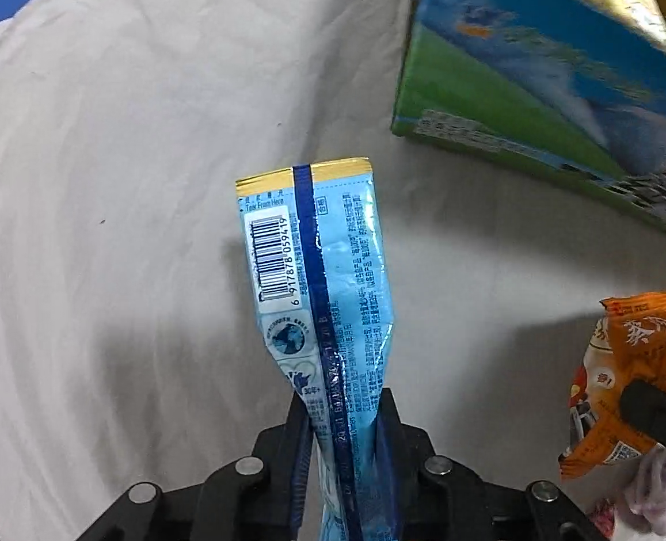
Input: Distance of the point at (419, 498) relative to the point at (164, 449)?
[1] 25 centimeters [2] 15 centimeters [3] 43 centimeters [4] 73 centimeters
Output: 2
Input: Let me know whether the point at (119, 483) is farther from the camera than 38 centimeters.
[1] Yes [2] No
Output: 2
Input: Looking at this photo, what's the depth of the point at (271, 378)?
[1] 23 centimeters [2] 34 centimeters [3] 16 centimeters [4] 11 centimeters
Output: 3
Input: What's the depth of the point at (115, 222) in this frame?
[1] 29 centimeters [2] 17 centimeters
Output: 2
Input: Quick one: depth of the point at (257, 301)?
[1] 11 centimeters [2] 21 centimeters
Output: 1
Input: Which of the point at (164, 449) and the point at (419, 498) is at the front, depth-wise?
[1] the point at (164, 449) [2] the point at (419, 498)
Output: 2
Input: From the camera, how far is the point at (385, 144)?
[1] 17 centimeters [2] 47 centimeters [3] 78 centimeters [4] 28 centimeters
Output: 1
